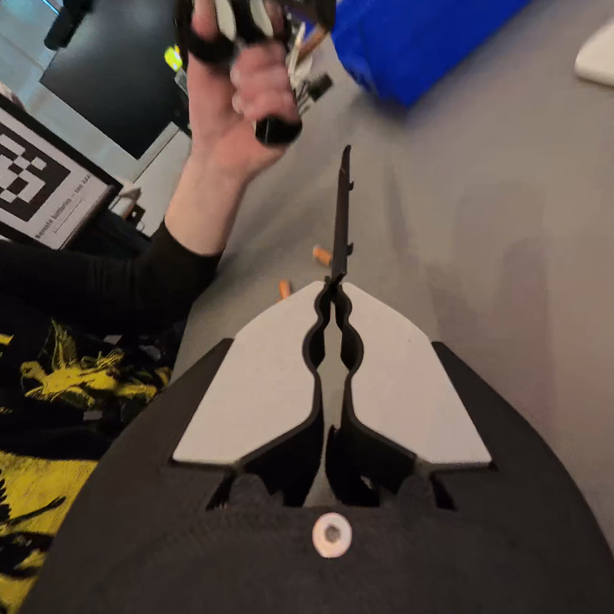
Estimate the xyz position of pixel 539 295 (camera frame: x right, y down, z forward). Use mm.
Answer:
(116, -6, 151)

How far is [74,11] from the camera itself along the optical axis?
9.494 feet

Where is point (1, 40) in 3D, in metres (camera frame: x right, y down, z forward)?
(-3.542, -3.133, 4.177)

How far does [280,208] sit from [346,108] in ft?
0.666

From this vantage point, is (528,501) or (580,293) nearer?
(528,501)

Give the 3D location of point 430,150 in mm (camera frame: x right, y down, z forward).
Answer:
(114, -142, 287)

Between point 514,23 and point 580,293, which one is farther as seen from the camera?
point 514,23

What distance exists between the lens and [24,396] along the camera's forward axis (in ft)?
1.029

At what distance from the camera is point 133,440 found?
0.229 feet

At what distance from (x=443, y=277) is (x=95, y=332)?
1.497 ft

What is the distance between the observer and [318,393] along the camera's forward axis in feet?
0.255

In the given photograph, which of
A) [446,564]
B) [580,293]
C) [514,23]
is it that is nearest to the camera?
[446,564]

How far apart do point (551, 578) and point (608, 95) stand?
10.55 inches

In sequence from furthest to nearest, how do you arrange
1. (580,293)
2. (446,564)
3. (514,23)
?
(514,23) > (580,293) > (446,564)

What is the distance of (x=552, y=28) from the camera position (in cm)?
25.9

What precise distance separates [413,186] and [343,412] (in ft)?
0.831

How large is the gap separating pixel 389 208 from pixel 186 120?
13.119ft

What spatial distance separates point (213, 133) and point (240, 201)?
0.246 ft

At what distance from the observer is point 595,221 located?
0.495 feet

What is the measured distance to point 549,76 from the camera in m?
0.231

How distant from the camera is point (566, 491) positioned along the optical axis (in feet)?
0.181

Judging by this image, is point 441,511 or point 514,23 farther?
point 514,23

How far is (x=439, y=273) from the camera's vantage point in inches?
7.99
